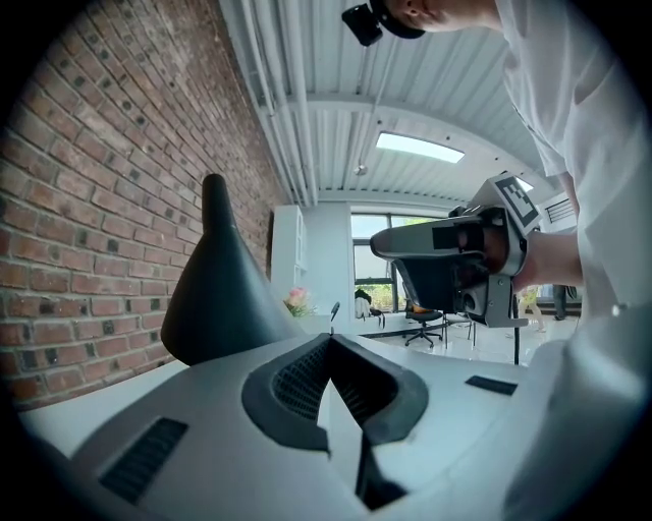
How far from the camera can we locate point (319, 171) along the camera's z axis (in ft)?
8.085

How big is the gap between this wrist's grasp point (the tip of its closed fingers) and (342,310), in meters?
2.696

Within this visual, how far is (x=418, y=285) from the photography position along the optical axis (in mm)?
149

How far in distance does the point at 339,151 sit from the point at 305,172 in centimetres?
61.3

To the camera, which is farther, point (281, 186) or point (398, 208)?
point (398, 208)

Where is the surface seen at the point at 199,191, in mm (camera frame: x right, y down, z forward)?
(-629, -325, 587)

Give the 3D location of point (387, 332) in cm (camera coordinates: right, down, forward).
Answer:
(110.2, 138.1, 261.3)

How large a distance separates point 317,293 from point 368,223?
6.209ft

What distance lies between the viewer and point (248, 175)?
1068 mm

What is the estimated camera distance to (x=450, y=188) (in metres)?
2.704

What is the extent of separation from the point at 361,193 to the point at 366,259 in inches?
55.07

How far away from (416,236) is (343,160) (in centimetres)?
262.1

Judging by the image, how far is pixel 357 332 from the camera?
8.493 ft

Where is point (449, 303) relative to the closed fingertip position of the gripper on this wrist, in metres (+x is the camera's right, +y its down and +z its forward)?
(0.127, -0.003, 0.032)

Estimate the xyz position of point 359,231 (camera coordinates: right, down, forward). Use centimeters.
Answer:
(66.4, -58.5, 327.5)

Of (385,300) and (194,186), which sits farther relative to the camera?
(385,300)

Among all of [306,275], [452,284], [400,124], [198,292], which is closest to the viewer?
[198,292]

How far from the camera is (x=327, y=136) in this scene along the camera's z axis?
69.28 inches

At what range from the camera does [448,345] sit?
1.825 m

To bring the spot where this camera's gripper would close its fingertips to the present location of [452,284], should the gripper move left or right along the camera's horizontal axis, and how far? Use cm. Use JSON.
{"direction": "right", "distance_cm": 12.4}

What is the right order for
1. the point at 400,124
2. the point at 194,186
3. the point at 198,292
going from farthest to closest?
the point at 400,124 > the point at 194,186 > the point at 198,292

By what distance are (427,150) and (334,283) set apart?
2423mm

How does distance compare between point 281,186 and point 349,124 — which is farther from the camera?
point 281,186

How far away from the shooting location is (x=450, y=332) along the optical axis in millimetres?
2315

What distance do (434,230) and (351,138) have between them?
2363mm

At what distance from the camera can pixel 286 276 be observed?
4.893 ft

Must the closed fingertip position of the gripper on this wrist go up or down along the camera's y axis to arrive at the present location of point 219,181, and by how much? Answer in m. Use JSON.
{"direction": "up", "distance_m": 0.181}
